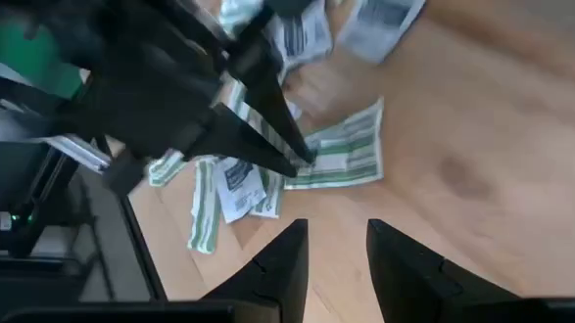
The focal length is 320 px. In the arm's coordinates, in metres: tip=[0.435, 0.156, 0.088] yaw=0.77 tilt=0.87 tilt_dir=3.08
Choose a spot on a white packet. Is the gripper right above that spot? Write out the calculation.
White packet: at (376, 25)
Where the gripper would land: (430, 239)
Gap right in the image ~ -0.022 m
Gap up in the image ~ 0.148 m
Image right, in the arm's axes = (cos(yaw), sin(yaw)) = (cos(0.77), sin(0.77)) = (0.718, 0.696)
Image up, in the arm's axes = (-sin(yaw), cos(yaw)) = (-0.696, 0.718)
Move = gap right * image right + gap up * image up = -0.022 * (0.718, 0.696) + 0.148 * (-0.696, 0.718) = (-0.119, 0.091) m
New position = tip + move = (0.435, 0.156) + (-0.119, 0.091) = (0.316, 0.247) m
Distance to move = sqrt((-0.119)**2 + 0.091**2) = 0.150 m
Lined up (within 0.02 m)? 0.150 >= 0.02, so no
